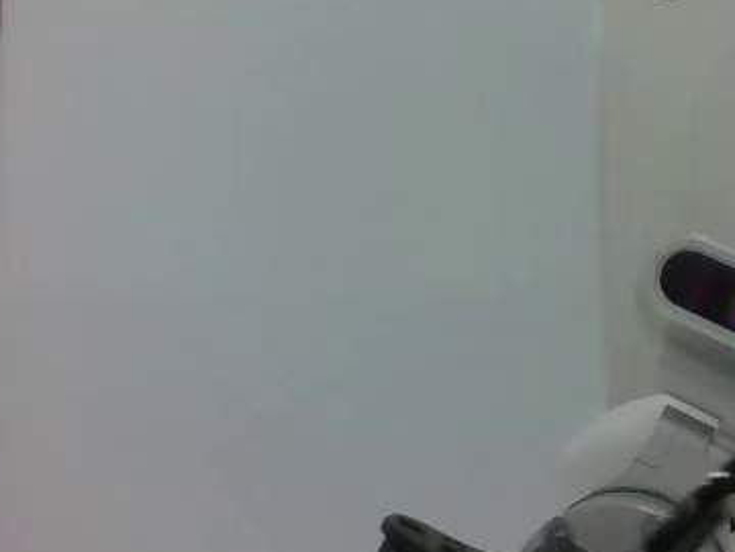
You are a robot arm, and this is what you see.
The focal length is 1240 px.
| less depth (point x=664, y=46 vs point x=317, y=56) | Point x=317, y=56. |
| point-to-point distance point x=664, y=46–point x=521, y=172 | 40.3 inches. |
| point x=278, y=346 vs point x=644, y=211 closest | Point x=278, y=346. |
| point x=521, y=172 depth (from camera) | 29.5 inches. |
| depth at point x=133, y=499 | 31.5 inches. |
